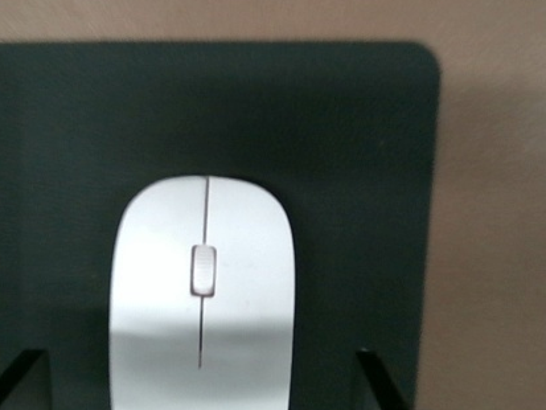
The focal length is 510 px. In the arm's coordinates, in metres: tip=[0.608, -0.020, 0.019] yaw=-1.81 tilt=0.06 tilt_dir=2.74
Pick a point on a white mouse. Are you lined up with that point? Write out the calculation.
White mouse: pixel (202, 314)
Spot straight below the gripper: (201, 373)
Error right in the picture ~ 0.001 m
Error up in the picture ~ 0.021 m
Picture right, in the arm's axes = (cos(yaw), sin(yaw)) = (cos(-1.81), sin(-1.81)) = (-0.237, -0.972)
Picture up, in the arm's axes = (-sin(yaw), cos(yaw)) = (0.972, -0.237)
Move = error right * picture right + error up * picture up = 0.001 * (-0.237, -0.972) + 0.021 * (0.972, -0.237) = (0.020, -0.006) m
Goal = tip + move = (0.608, -0.020) + (0.020, -0.006) = (0.628, -0.026) m
Length of the move = sqrt(0.020**2 + (-0.006)**2) = 0.021 m
Lined up (within 0.02 m)? 0.021 >= 0.02, so no
